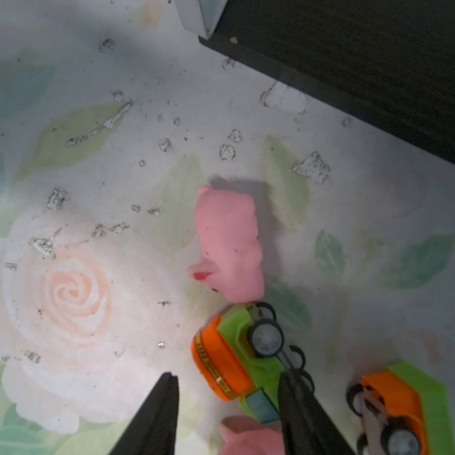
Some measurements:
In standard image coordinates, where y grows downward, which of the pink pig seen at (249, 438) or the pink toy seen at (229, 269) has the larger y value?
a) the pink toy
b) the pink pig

b

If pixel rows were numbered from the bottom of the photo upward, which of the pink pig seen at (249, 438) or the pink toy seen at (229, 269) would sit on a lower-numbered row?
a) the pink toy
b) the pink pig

b

